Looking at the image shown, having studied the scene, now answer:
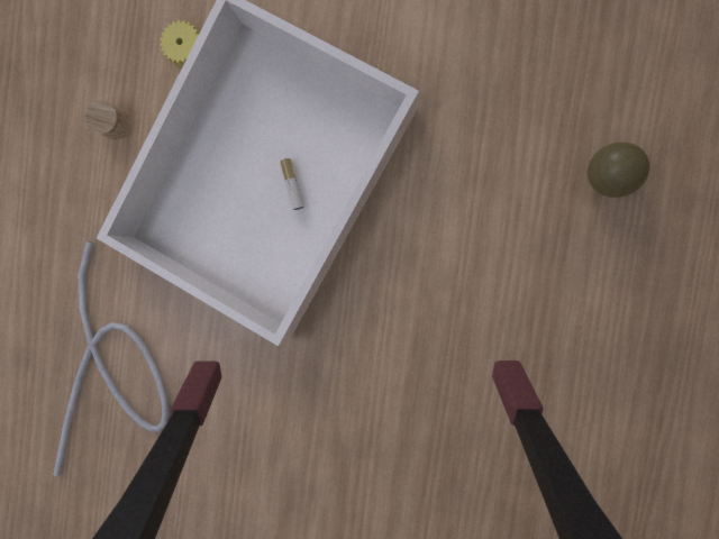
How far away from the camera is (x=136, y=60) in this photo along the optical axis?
0.417m

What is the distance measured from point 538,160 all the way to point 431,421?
24.3 centimetres

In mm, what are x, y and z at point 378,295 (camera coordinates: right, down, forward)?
(16, 23, 398)

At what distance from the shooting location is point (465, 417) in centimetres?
39.3

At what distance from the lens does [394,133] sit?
1.157 feet

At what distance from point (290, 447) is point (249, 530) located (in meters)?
0.088

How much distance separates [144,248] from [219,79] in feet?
0.546

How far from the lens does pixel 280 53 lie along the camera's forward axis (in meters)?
0.399

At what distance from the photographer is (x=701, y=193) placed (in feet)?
1.204

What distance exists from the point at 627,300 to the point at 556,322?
6.0 centimetres

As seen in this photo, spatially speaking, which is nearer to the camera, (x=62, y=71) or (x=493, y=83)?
(x=493, y=83)

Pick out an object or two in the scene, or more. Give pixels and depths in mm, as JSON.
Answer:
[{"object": "ball", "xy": [618, 170], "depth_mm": 335}, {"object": "tray", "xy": [230, 172], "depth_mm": 407}, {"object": "battery", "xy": [291, 184], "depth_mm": 390}, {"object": "gear", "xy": [179, 42], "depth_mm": 396}]

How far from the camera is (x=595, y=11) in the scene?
0.372 m

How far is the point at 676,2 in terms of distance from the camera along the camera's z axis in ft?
1.199

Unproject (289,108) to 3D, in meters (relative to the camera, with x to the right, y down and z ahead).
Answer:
(-0.062, -0.143, 0.400)

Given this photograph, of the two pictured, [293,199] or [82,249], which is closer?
[293,199]

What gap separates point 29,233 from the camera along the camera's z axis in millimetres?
434
